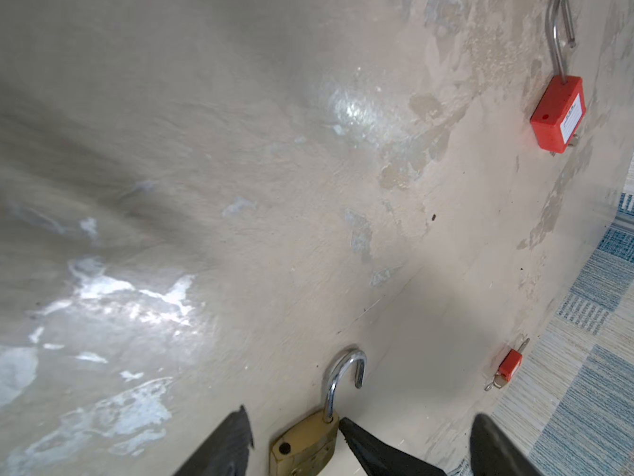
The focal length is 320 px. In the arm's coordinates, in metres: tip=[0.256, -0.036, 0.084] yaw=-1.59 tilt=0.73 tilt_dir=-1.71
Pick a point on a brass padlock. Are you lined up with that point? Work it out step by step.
Brass padlock: at (303, 453)
Spot straight below the gripper: (244, 303)
Gap right in the image ≈ 0.012 m
Gap up in the image ≈ -0.114 m
Image right, in the arm's axes = (cos(yaw), sin(yaw)) = (cos(-1.59), sin(-1.59)) = (-0.019, -1.000)
Image up, in the arm's axes = (-sin(yaw), cos(yaw)) = (1.000, -0.019)
Move = gap right × image right + gap up × image up = 0.012 × (-0.019, -1.000) + (-0.114) × (1.000, -0.019) = (-0.114, -0.010) m
Goal = tip + move = (0.256, -0.036) + (-0.114, -0.010) = (0.142, -0.046) m
Length of the move = √((-0.114)² + (-0.010)²) = 0.114 m
Lined up (within 0.02 m)? 0.114 ≥ 0.02, so no
